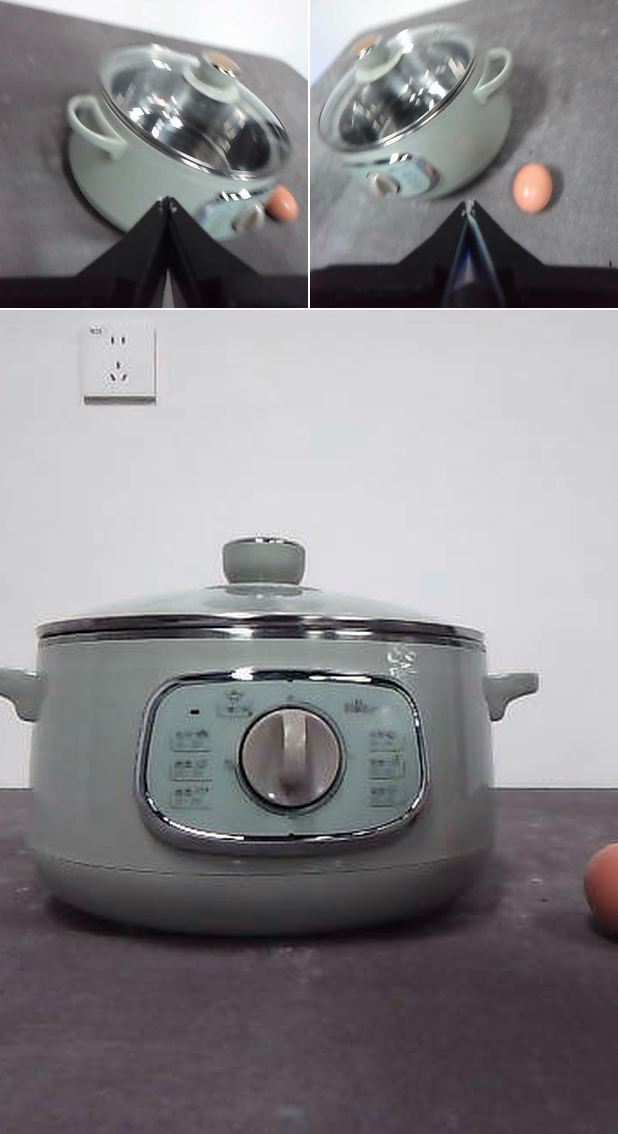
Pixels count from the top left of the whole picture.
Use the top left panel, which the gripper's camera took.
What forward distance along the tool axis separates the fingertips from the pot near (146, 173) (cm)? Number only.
17.2

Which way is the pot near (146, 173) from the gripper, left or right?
left

